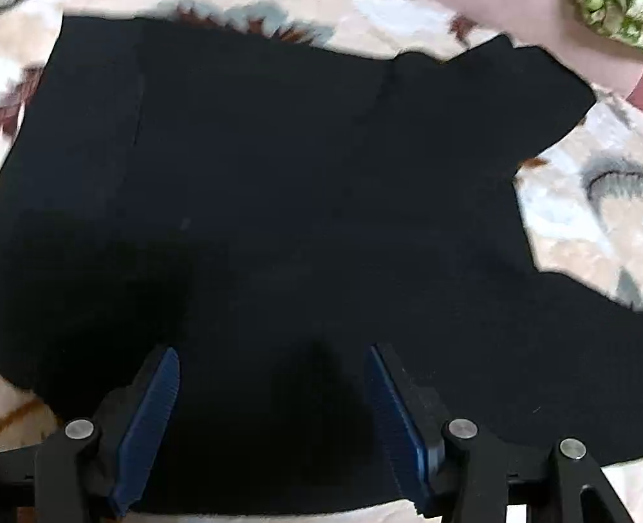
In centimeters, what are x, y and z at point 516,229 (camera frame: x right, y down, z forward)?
(11.6, -1.8, 21.3)

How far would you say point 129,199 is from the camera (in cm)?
15.4

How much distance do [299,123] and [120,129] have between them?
94 millimetres

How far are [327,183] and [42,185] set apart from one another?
135 millimetres

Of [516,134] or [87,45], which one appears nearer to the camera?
[87,45]

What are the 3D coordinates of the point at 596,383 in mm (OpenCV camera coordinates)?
(163, 71, 182)

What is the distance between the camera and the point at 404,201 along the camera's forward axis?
19.3cm

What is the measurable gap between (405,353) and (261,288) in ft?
0.217

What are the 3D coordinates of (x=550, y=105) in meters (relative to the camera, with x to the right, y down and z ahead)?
(0.237, -0.152, 0.330)

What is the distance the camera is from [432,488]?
2.65 inches

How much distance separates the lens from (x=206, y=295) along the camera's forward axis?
148 millimetres

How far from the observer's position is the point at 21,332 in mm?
118

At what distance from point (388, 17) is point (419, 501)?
39.9cm

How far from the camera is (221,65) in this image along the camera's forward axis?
21.2 cm

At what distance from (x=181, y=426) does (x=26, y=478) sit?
7.3cm

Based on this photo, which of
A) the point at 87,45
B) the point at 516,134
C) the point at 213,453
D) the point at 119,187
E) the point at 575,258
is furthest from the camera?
the point at 516,134

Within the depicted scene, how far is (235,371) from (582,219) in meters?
0.278

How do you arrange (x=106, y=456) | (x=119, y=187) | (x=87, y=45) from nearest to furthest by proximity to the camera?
(x=106, y=456) → (x=119, y=187) → (x=87, y=45)

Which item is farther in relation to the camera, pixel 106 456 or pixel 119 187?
pixel 119 187

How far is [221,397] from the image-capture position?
134mm

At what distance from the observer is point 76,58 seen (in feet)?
0.587

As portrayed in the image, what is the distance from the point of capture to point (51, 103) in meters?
0.164

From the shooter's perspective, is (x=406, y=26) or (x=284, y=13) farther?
(x=406, y=26)
